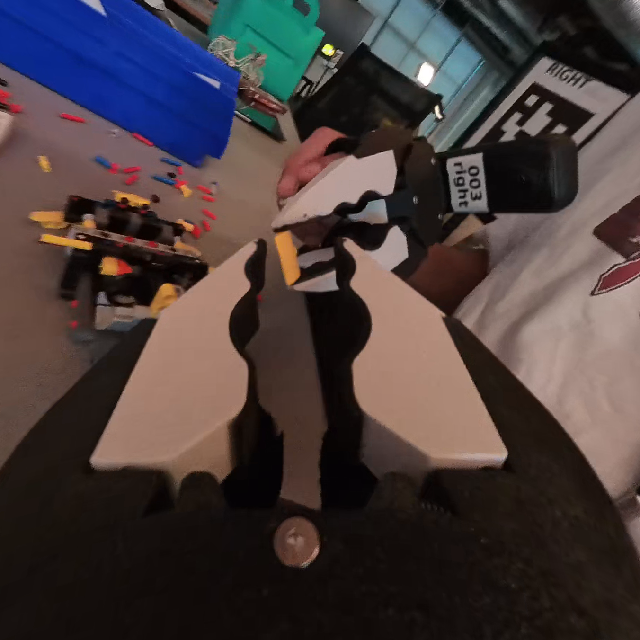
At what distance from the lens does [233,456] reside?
0.243 ft

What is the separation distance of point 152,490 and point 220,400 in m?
0.018

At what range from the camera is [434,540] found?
5.4 cm

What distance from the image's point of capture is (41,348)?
200 mm

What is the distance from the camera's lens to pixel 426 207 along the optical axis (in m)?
0.256

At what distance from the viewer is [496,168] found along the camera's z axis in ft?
0.768

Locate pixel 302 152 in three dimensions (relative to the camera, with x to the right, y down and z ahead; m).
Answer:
(-0.012, -0.111, 0.237)

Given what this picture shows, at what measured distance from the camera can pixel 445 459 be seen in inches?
2.67

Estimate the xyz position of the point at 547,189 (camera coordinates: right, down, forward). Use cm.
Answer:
(12.9, -7.7, 21.5)

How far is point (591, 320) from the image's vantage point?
23.8cm

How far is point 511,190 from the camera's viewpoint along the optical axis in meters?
0.233

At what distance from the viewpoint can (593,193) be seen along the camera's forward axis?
0.266m

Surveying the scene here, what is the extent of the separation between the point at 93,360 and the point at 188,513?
0.614 feet

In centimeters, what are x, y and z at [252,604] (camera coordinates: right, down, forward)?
(-0.8, 3.2, 4.8)

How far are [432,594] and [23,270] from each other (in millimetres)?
267
